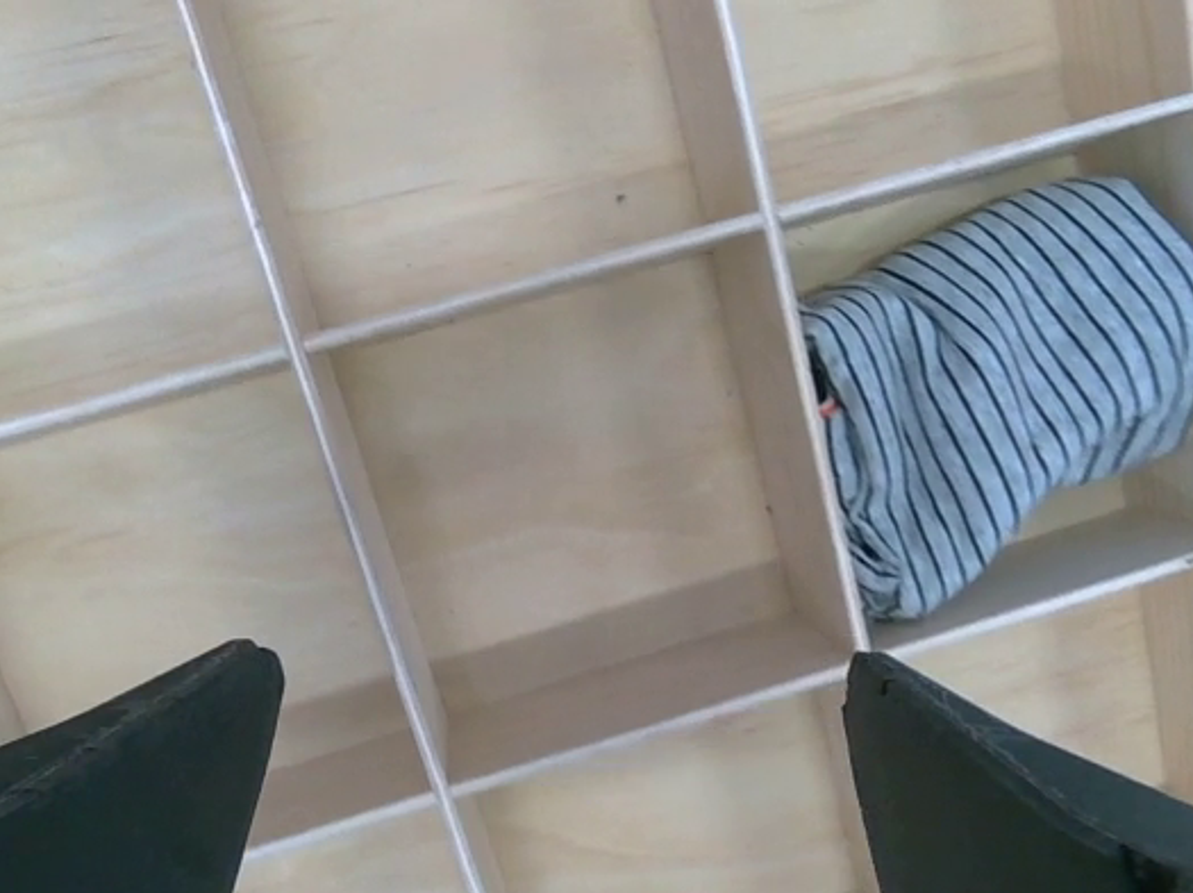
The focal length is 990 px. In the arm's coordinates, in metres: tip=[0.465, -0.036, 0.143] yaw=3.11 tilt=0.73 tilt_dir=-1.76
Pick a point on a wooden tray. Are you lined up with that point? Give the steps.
Wooden tray: at (210, 319)
Spot straight below the gripper: (512, 546)
Error right in the picture: about -0.078 m
Error up in the picture: about 0.060 m
Picture right, in the arm's axes = (cos(yaw), sin(yaw)) = (cos(3.11), sin(3.11)) = (-1.000, 0.032)
Picture up, in the arm's axes = (-sin(yaw), cos(yaw)) = (-0.032, -1.000)
Move = error right * picture right + error up * picture up = -0.078 * (-1.000, 0.032) + 0.060 * (-0.032, -1.000) = (0.076, -0.062) m
Goal = tip + move = (0.465, -0.036) + (0.076, -0.062) = (0.541, -0.098) m
Distance to move = sqrt(0.076^2 + (-0.062)^2) = 0.098 m
Lined up (within 0.02 m)? 0.098 >= 0.02, so no
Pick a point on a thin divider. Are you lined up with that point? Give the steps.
Thin divider: at (478, 853)
Spot straight below the gripper: (512, 546)
Error right in the picture: about -0.012 m
Error up in the picture: about -0.077 m
Picture right, in the arm's axes = (cos(yaw), sin(yaw)) = (cos(3.11), sin(3.11)) = (-1.000, 0.032)
Picture up, in the arm's axes = (-sin(yaw), cos(yaw)) = (-0.032, -1.000)
Move = error right * picture right + error up * picture up = -0.012 * (-1.000, 0.032) + (-0.077) * (-0.032, -1.000) = (0.014, 0.077) m
Goal = tip + move = (0.465, -0.036) + (0.014, 0.077) = (0.479, 0.041) m
Distance to move = sqrt(0.014^2 + 0.077^2) = 0.078 m
Lined up (within 0.02 m)? 0.078 >= 0.02, so no
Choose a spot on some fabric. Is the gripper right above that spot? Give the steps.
Fabric: at (1014, 346)
Spot straight below the gripper: (512, 546)
Error right in the picture: about 0.120 m
Error up in the picture: about 0.055 m
Picture right, in the arm's axes = (cos(yaw), sin(yaw)) = (cos(3.11), sin(3.11)) = (-1.000, 0.032)
Picture up, in the arm's axes = (-sin(yaw), cos(yaw)) = (-0.032, -1.000)
Move = error right * picture right + error up * picture up = 0.120 * (-1.000, 0.032) + 0.055 * (-0.032, -1.000) = (-0.122, -0.051) m
Goal = tip + move = (0.465, -0.036) + (-0.122, -0.051) = (0.343, -0.087) m
Distance to move = sqrt((-0.122)^2 + (-0.051)^2) = 0.132 m
Lined up (within 0.02 m)? 0.132 >= 0.02, so no
